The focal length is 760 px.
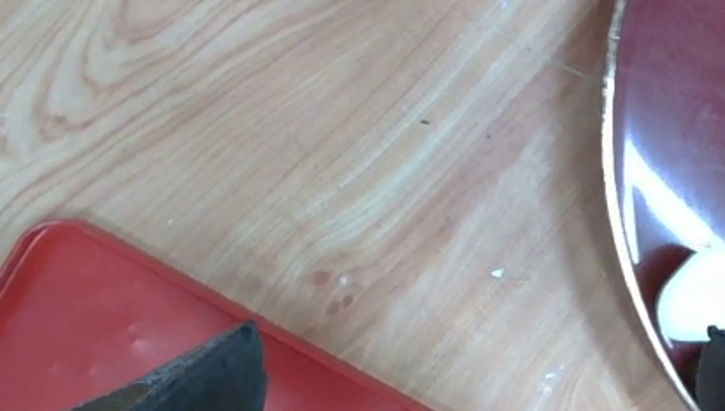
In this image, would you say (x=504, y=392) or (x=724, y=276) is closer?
(x=724, y=276)

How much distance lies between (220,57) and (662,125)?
0.146 metres

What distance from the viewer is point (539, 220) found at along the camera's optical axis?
25.1 centimetres

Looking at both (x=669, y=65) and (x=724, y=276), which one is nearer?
(x=724, y=276)

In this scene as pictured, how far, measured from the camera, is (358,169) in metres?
0.251

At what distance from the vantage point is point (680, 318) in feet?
0.753

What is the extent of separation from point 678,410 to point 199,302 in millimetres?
167

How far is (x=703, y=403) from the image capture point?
0.136 meters

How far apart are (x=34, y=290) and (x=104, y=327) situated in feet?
0.076

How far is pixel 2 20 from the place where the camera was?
250mm

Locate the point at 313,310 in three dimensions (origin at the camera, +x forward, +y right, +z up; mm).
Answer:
(251, -15, -34)

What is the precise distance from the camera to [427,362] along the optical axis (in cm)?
25.1

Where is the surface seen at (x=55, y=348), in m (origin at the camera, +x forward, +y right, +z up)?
(0.249, -0.093, -0.045)

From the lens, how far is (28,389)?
249 mm

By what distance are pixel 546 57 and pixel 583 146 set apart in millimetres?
32

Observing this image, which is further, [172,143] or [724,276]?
[172,143]

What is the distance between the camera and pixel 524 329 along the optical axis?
0.823 feet

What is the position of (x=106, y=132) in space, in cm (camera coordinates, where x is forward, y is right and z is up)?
(25.0, -7.7, 2.2)

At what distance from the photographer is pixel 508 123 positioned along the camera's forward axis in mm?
251

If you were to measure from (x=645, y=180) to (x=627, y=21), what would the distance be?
5.3cm

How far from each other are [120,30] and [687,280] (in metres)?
0.193
